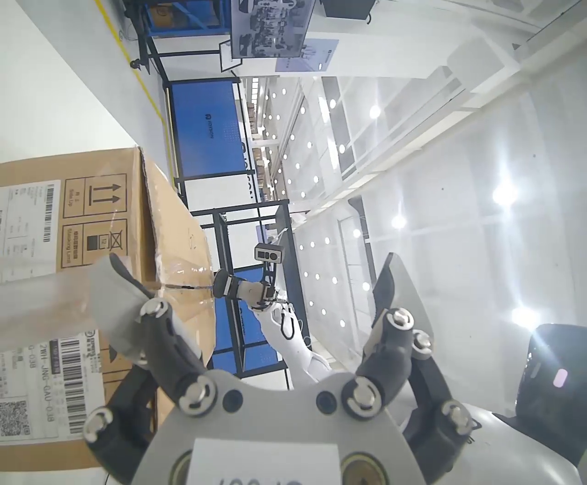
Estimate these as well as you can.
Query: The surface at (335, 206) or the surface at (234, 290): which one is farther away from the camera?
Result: the surface at (335, 206)
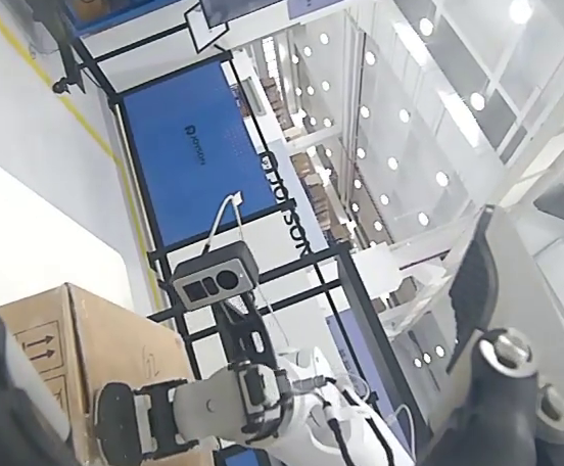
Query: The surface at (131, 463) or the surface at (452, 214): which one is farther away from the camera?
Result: the surface at (452, 214)
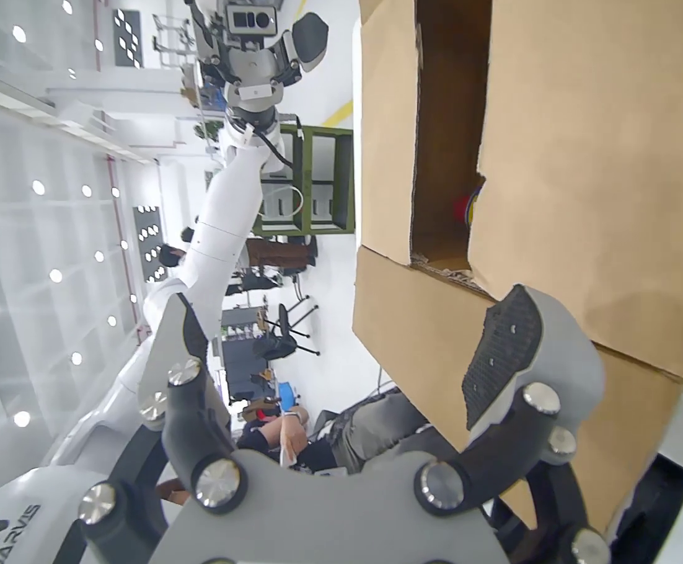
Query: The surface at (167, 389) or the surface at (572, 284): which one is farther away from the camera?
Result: the surface at (572, 284)
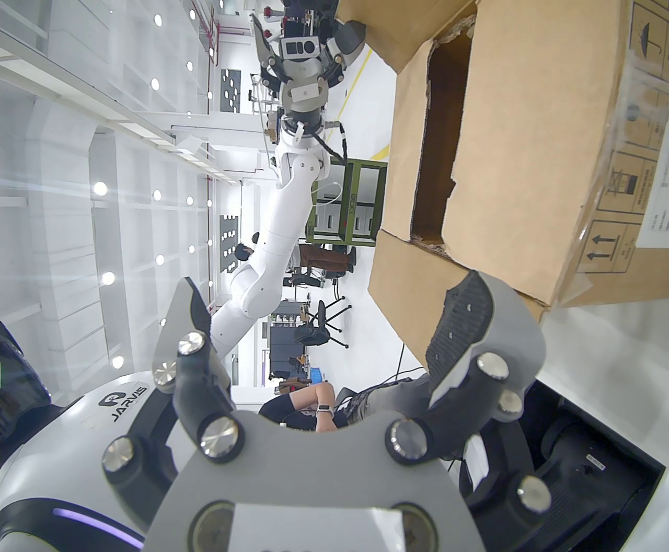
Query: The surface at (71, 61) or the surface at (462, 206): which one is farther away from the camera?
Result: the surface at (71, 61)
